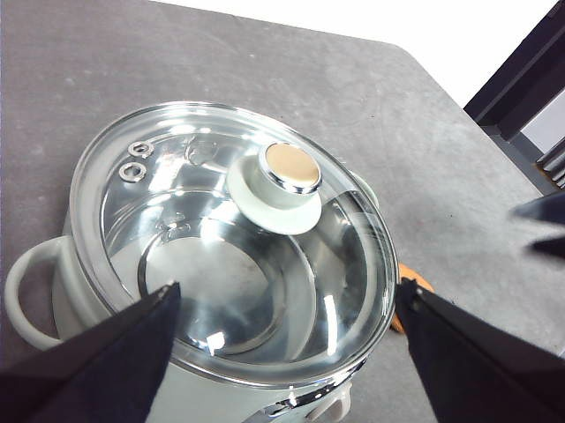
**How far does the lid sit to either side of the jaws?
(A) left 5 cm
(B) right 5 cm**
A

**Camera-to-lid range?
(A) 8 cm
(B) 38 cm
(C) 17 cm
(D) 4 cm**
B

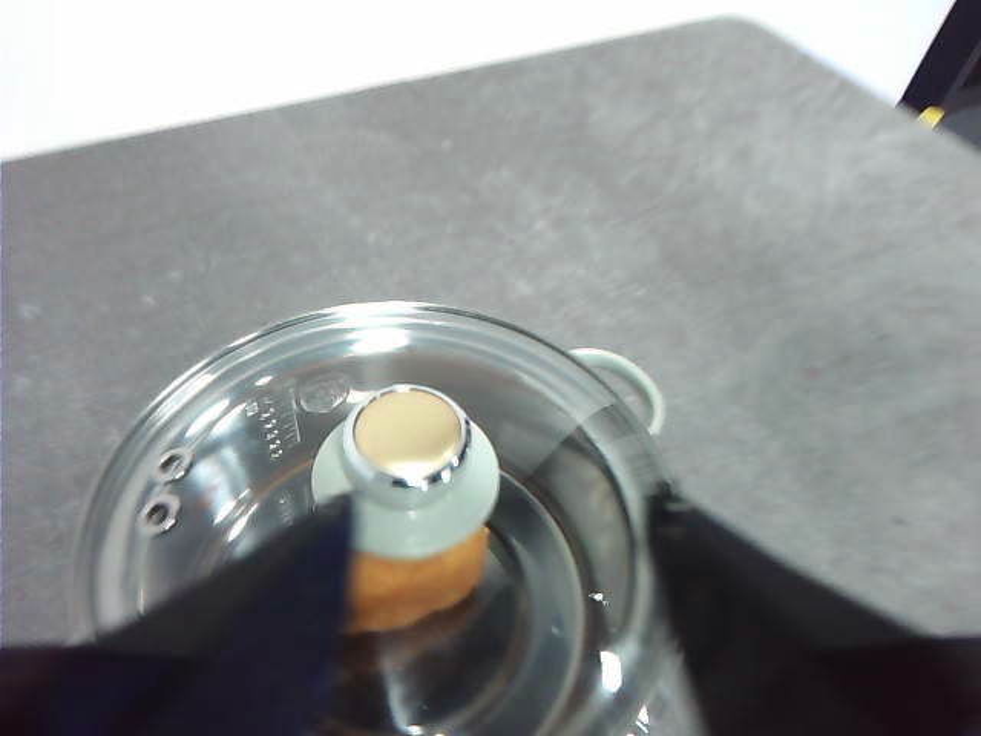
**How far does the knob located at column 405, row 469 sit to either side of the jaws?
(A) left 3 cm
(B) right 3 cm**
A

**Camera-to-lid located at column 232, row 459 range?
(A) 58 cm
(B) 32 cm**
B

